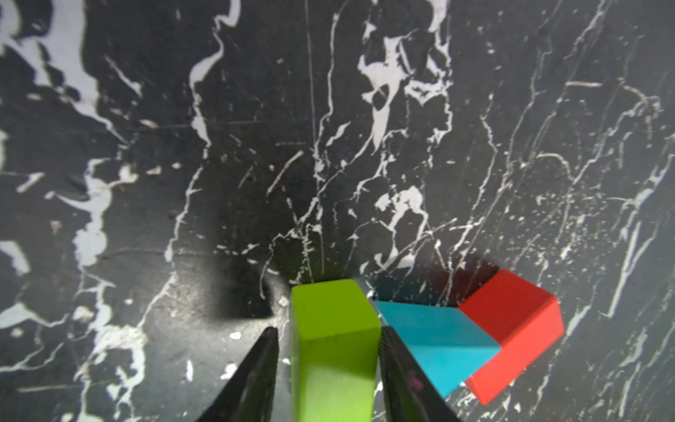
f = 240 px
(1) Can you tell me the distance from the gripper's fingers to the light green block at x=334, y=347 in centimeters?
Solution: approx. 1.8 cm
